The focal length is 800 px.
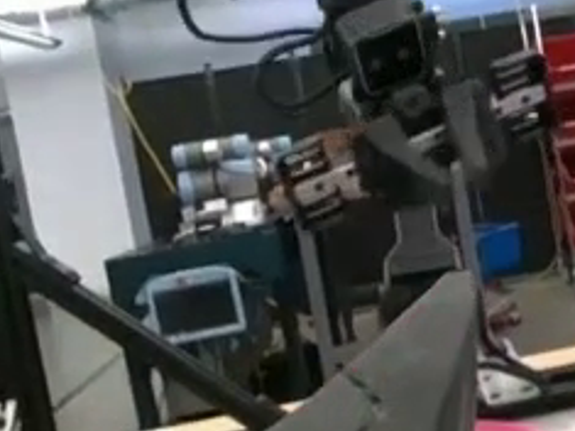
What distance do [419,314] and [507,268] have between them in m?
4.019

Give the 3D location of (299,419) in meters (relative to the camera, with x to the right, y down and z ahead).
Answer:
(0.001, 0.017, 0.068)

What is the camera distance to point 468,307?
0.092 m

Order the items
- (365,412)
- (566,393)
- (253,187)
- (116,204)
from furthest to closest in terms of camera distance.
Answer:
(116,204), (253,187), (566,393), (365,412)

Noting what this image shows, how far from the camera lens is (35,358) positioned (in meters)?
0.737

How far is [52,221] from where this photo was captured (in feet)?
16.303

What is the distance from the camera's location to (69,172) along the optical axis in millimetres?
4937

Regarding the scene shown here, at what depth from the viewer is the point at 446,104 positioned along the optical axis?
1.515 feet

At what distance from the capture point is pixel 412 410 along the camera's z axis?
68 millimetres

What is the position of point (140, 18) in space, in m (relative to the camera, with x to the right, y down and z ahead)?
(-0.849, -1.183, 4.929)

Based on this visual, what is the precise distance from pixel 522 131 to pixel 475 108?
0.057 meters

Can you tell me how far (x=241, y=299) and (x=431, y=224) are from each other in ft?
6.558

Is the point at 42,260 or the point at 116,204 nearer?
the point at 42,260

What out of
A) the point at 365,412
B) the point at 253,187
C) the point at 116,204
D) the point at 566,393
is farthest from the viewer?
the point at 116,204

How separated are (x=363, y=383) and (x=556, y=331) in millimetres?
3580

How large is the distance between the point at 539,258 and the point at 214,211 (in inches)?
77.39

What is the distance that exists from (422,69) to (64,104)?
15.428 ft

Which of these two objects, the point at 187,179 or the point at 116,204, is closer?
the point at 187,179

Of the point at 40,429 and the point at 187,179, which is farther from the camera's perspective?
the point at 187,179

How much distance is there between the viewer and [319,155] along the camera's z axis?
49.4 centimetres

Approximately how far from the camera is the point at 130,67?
4911 mm

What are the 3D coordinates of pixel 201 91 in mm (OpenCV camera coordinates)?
(-435, -664, 4370)

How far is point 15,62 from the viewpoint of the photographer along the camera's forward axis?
5028mm
